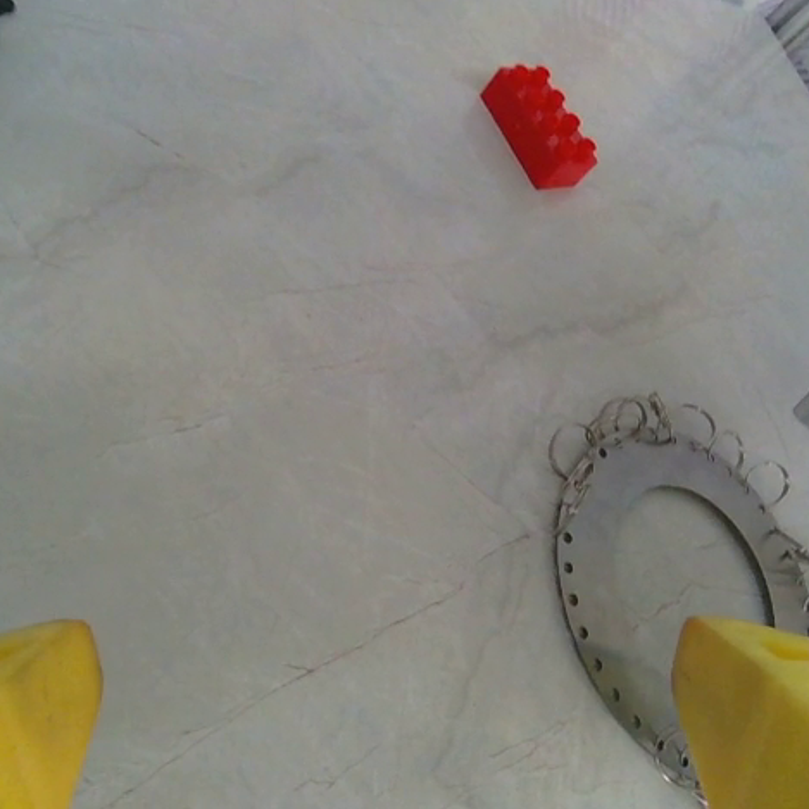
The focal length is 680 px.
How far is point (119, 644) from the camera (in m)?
0.175
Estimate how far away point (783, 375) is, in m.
0.376
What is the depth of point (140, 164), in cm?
24.2
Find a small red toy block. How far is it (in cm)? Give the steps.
Pixel: (530, 112)
Opposite edges: (505, 67), (575, 183)
Apparent size = √((575 − 505)² + (183 − 67)²) = 135 px
Real size ≈ 6.9 cm
Depth = focal length × real size ÷ apparent size = 680 × 6.9 ÷ 135 = 34.8 cm
